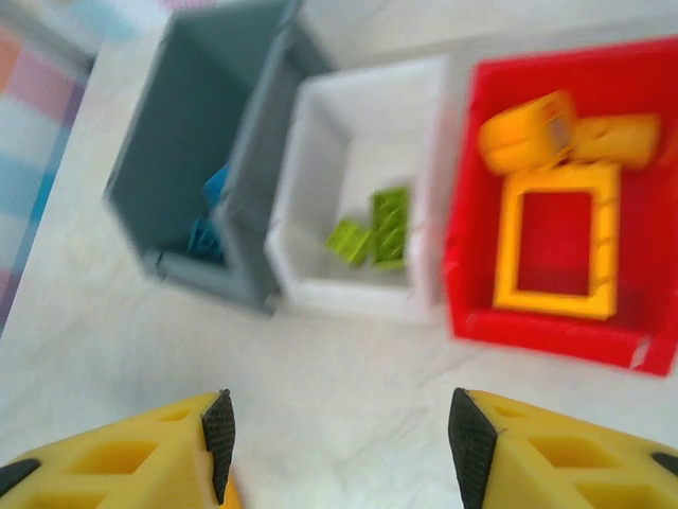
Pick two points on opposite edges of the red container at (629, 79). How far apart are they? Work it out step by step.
Physical size ~ 18.0 cm
Opposite edges: (560, 53), (560, 353)
Size in pixels = 353 - 53 = 300 px
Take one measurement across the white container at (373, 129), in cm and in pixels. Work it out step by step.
Physical size ~ 18.5 cm
Opposite edges: (347, 313), (376, 67)
Size in pixels = sqrt((376 - 347)**2 + (313 - 67)**2) = 248 px
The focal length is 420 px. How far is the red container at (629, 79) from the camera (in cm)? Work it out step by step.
Depth = focal length * physical size / size in pixels = 420 * 18.0 / 300 = 25.2 cm
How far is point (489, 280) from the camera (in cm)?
28.2
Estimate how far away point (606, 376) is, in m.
0.261
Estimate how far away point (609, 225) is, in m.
0.251
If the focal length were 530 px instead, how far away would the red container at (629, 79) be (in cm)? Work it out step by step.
Depth = focal length * physical size / size in pixels = 530 * 18.0 / 300 = 31.8 cm
